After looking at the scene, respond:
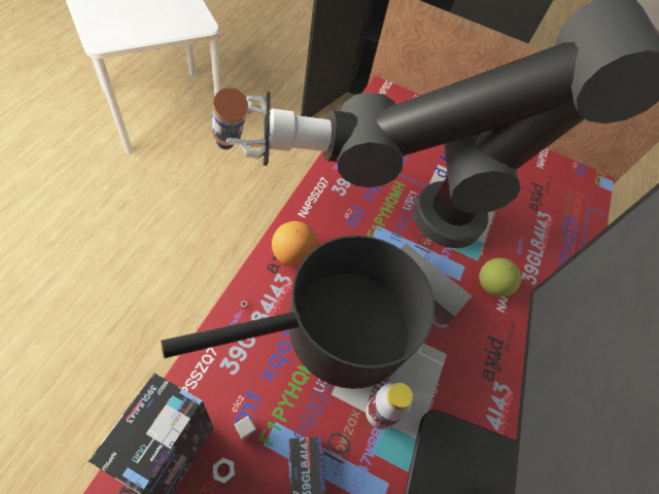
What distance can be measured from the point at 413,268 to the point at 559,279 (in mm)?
193

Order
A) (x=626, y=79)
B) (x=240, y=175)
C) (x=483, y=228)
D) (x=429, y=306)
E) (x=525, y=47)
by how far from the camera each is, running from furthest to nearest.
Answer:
(x=240, y=175) > (x=525, y=47) > (x=483, y=228) > (x=429, y=306) > (x=626, y=79)

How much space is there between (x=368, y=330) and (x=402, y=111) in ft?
1.119

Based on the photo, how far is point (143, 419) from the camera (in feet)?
1.497

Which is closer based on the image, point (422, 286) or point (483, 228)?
point (422, 286)

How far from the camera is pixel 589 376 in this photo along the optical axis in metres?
0.432

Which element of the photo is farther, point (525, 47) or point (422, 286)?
point (525, 47)

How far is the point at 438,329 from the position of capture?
0.731 meters

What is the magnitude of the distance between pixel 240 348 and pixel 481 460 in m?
0.378

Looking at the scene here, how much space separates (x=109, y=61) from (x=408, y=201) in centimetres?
181.5

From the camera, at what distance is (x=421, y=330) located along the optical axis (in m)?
0.643

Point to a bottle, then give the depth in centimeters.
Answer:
[389, 406], 56.8 centimeters

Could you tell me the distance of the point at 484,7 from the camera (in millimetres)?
1656

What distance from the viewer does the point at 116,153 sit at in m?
1.768

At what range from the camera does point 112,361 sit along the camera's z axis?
135.3 cm

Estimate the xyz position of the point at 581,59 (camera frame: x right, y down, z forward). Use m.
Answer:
(0.304, -0.227, 0.538)

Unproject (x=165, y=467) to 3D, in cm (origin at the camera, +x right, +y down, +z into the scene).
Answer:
(-16.9, 22.7, 46.0)

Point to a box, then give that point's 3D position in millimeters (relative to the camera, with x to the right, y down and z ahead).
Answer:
[155,438], at (-174, 193, 449)

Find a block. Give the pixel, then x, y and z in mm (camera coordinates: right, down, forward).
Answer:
(245, 428), at (-111, 241, 592)

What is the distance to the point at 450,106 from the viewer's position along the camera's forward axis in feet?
2.056

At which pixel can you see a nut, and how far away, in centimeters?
(216,470), 56.8 centimeters
